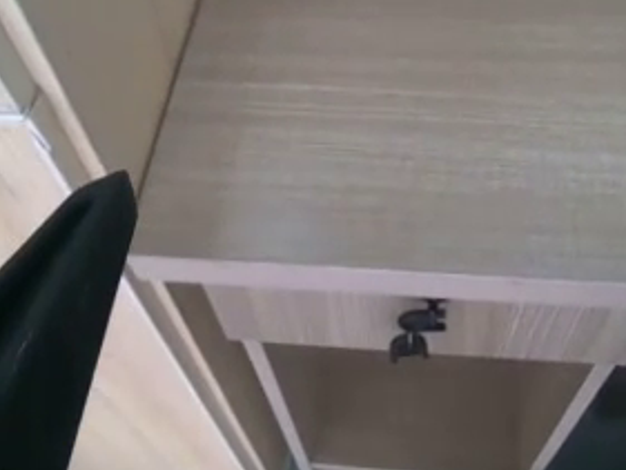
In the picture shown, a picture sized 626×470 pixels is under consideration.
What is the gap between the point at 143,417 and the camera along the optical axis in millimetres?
697

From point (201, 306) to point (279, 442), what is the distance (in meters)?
0.430

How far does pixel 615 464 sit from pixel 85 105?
0.932 metres

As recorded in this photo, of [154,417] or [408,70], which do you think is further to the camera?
[154,417]

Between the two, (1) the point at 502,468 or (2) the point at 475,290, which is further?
(1) the point at 502,468

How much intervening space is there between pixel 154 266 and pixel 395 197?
0.462ft

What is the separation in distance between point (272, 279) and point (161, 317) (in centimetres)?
12.5

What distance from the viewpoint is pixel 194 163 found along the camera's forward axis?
1.445 ft

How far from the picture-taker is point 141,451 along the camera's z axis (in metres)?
0.815

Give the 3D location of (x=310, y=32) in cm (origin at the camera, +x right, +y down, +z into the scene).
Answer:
(0.0, -13.6, 49.5)

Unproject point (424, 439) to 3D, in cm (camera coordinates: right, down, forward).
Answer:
(14.5, 26.4, 94.2)

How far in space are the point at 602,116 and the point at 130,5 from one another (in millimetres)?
284

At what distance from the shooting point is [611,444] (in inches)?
40.61

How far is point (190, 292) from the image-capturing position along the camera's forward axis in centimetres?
52.2

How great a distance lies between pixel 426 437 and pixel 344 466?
0.366ft

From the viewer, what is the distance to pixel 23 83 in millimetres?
316

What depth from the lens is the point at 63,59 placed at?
0.330 meters

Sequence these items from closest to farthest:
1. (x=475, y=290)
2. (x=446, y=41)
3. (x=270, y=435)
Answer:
(x=475, y=290) < (x=446, y=41) < (x=270, y=435)

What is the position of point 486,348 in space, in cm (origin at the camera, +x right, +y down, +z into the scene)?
(12.0, 7.8, 49.9)

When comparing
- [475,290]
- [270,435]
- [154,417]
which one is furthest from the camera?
[270,435]

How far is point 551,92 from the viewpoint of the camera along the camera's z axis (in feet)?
1.484

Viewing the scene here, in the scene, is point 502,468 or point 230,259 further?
point 502,468

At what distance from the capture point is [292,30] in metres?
0.496
